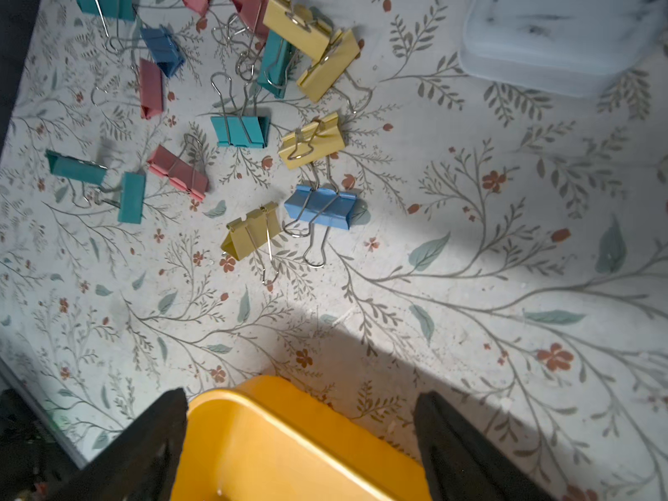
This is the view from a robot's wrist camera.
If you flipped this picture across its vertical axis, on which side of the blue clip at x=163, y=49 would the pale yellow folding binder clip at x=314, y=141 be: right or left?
left

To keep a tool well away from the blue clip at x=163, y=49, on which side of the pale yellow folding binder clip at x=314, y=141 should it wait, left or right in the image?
right

